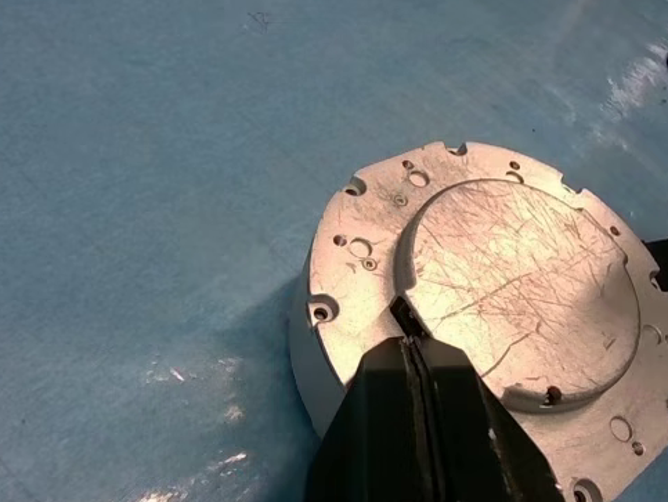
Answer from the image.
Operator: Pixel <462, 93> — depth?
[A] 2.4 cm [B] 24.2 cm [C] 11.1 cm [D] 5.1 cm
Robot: [B]
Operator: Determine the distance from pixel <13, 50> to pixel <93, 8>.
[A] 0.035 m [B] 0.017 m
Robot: [A]
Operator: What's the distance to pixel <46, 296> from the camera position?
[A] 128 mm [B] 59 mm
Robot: [A]
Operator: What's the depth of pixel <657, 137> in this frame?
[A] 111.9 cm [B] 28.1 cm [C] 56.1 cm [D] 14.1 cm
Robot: [B]
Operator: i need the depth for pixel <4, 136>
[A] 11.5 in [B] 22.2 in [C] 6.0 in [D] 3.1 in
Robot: [C]
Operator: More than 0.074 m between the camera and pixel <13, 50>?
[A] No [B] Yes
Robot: [B]
